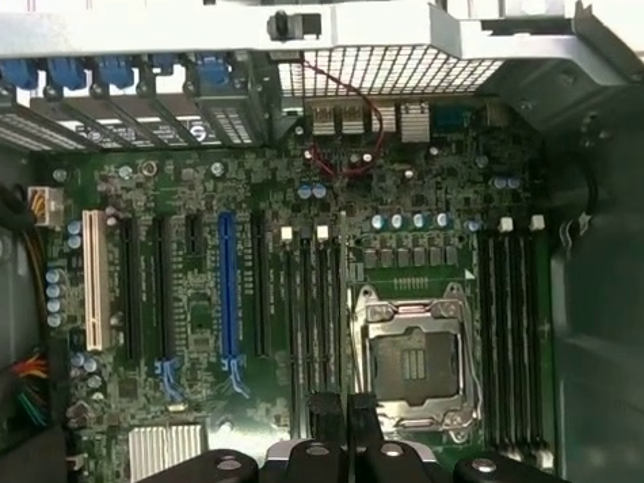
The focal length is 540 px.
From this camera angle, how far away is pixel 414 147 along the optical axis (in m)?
0.346

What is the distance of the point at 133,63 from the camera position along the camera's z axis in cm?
23.1

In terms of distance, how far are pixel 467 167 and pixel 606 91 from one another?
0.415 ft

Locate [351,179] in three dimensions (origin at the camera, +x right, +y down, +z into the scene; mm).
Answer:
(19, -40, 345)

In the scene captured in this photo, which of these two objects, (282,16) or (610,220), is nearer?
(282,16)

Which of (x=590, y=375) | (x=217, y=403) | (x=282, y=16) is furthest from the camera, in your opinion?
(x=217, y=403)

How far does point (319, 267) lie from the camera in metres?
0.342

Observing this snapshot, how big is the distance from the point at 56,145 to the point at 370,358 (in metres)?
0.232

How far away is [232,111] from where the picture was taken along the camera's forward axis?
10.12 inches

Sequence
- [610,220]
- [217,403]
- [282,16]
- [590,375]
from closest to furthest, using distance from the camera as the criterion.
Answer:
[282,16] < [610,220] < [590,375] < [217,403]

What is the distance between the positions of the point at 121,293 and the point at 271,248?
0.327ft

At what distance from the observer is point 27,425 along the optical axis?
11.97 inches

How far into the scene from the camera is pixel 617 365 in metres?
0.275

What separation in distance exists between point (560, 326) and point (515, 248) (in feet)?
0.188

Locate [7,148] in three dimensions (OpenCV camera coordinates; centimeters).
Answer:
(-18.5, -5.5, 31.2)

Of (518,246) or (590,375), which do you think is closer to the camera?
(590,375)

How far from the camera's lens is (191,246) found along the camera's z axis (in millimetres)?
333

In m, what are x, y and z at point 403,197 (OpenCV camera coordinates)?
(0.053, -0.028, 0.346)

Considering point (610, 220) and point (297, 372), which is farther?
point (297, 372)

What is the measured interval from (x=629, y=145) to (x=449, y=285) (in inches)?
5.28

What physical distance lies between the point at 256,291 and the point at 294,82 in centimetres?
12.9

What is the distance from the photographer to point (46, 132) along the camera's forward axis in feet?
0.937

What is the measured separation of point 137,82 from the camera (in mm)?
234
